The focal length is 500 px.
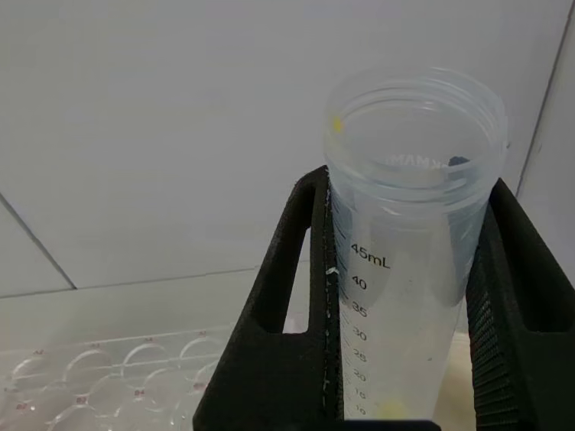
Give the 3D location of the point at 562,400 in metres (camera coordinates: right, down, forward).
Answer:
(0.053, 0.036, 0.090)

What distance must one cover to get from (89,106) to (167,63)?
0.201 feet

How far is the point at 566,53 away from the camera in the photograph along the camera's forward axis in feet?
0.958

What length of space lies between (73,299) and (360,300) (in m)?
0.388

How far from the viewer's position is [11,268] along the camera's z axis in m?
0.457

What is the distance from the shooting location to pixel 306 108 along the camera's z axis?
337 millimetres

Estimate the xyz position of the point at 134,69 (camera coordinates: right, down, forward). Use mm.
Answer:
(-91, -88, 313)

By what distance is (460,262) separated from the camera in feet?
0.467

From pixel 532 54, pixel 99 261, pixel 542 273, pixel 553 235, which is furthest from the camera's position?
pixel 99 261

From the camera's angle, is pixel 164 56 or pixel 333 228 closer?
pixel 333 228

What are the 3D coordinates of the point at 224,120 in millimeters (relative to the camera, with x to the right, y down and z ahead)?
(-41, -64, 343)

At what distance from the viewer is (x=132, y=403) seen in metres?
0.389

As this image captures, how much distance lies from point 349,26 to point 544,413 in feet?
0.833

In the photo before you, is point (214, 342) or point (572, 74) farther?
point (214, 342)

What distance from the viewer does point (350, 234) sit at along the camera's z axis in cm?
14.5

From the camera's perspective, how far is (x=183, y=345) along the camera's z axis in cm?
37.3

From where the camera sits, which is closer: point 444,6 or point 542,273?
point 542,273

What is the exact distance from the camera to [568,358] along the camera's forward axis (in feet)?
0.321

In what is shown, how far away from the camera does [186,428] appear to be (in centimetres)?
36.9

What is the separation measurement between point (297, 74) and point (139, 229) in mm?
193

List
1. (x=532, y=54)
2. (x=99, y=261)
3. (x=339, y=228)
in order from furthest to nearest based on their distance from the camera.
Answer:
(x=99, y=261)
(x=532, y=54)
(x=339, y=228)

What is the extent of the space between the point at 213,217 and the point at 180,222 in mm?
27

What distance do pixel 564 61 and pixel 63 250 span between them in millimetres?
409
